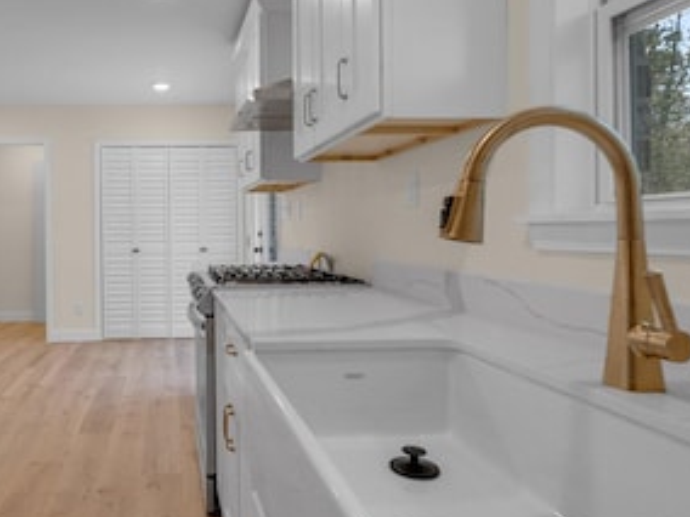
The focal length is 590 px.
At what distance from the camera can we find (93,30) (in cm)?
340

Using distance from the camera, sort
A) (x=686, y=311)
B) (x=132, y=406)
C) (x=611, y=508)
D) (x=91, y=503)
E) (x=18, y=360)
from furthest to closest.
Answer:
(x=18, y=360) → (x=132, y=406) → (x=91, y=503) → (x=686, y=311) → (x=611, y=508)

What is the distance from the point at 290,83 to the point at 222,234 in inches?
140

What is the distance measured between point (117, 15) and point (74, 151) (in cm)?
245

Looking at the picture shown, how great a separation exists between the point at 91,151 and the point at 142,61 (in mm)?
1579

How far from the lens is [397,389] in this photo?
3.96 feet

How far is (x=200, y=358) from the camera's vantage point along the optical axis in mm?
2281

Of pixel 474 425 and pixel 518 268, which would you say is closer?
pixel 474 425

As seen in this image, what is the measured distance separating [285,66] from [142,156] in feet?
9.71

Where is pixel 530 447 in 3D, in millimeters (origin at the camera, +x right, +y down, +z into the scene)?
(254, 284, 1002)

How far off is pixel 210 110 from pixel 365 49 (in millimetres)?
4489

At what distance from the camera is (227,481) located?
5.77 feet

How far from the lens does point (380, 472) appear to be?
3.37ft

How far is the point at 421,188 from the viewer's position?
202cm

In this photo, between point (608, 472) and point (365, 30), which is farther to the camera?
point (365, 30)

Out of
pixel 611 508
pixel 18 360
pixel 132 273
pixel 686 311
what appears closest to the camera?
pixel 611 508

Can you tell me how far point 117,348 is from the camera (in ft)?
16.6

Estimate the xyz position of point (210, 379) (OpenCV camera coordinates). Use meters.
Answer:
(-0.51, 0.44, 2.10)

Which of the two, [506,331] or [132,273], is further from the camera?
[132,273]

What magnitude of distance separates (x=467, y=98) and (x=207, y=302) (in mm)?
1110

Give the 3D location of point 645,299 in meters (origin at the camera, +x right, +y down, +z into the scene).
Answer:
(0.37, 0.05, 0.93)

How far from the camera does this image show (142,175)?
547cm

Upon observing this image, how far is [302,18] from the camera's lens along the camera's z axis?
83.0 inches
